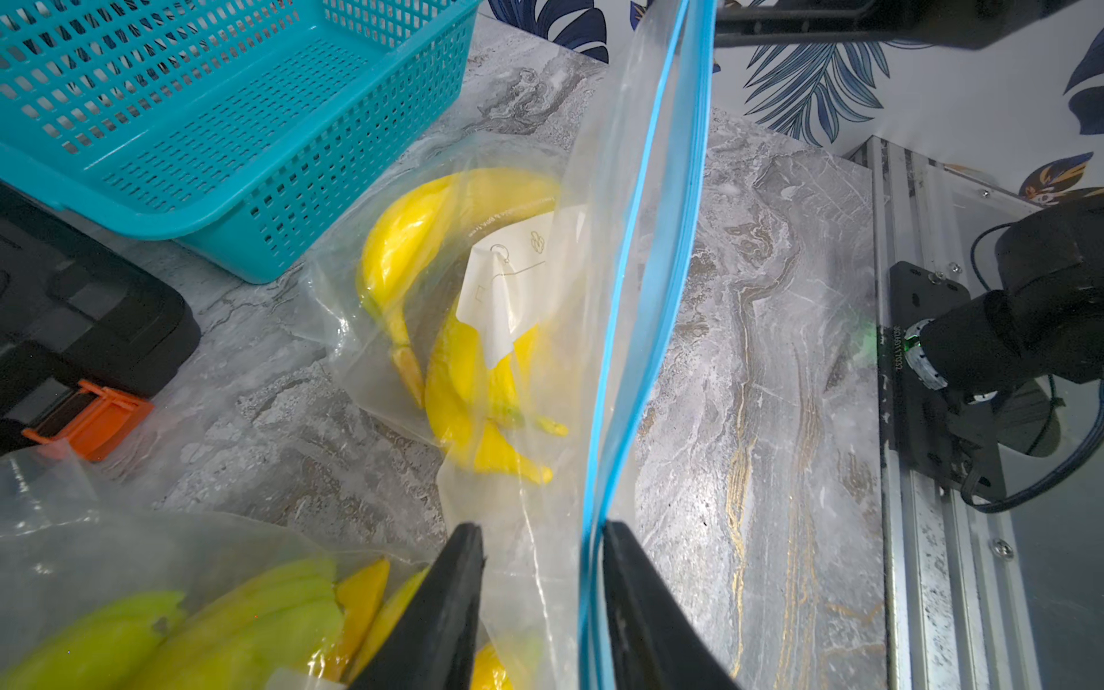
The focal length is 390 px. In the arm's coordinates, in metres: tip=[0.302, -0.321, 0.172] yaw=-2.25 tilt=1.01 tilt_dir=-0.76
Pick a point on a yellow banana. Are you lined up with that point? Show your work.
Yellow banana: at (94, 655)
Going straight down, the gripper lands at: (512, 560)
Error right in the image ≈ -0.150 m
Error up in the image ≈ -0.029 m
Image right, in the arm's axes = (cos(yaw), sin(yaw)) = (cos(-2.25), sin(-2.25)) = (-0.628, -0.778)
Image up, in the arm's axes = (-sin(yaw), cos(yaw)) = (0.778, -0.628)
Move = error right * image right + error up * image up = -0.150 * (-0.628, -0.778) + (-0.029) * (0.778, -0.628) = (0.072, 0.135) m
Goal = tip + move = (0.302, -0.321) + (0.072, 0.135) = (0.374, -0.186) m
Length of the move = sqrt(0.072^2 + 0.135^2) = 0.153 m
Lined up (within 0.02 m)? 0.153 >= 0.02, so no
